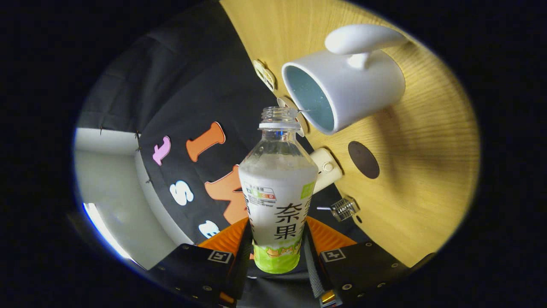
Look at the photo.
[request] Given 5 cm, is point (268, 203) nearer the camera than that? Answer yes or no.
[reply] no
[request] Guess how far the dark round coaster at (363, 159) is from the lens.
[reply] 24.9 cm
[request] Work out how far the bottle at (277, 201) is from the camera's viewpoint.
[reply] 8.6 cm
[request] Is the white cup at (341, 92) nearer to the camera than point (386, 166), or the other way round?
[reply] the white cup at (341, 92)
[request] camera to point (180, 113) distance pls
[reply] 78.1 cm
